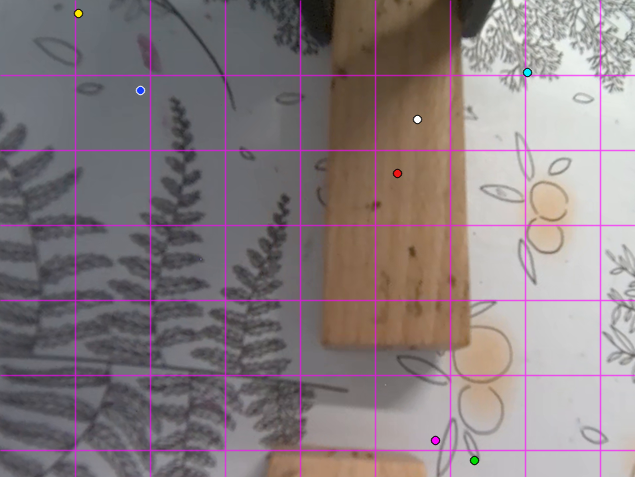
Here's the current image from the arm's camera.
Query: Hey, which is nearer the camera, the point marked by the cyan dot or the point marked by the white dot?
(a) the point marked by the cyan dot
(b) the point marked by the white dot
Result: b
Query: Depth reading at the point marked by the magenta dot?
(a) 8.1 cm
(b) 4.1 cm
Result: a
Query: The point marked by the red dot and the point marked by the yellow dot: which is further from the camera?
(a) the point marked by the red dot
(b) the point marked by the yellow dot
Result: b
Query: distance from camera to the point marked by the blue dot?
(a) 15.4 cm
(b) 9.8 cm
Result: b
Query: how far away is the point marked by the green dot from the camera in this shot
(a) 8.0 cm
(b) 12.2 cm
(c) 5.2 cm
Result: a
